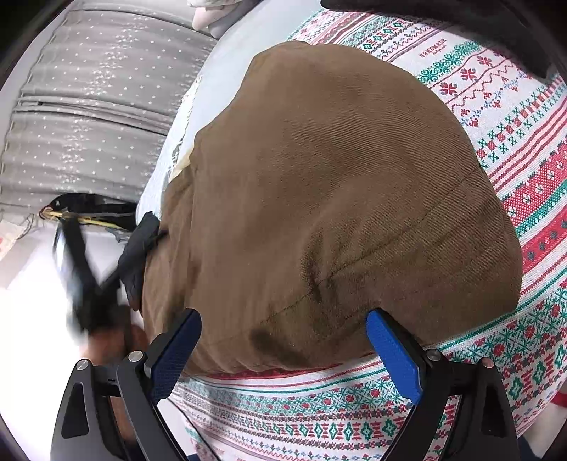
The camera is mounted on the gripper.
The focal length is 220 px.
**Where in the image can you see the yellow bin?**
No yellow bin in view.

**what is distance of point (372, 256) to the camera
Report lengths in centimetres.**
10.6cm.

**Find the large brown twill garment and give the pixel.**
(319, 184)

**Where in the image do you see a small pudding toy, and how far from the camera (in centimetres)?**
Not found.

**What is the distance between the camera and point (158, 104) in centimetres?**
162.4cm.

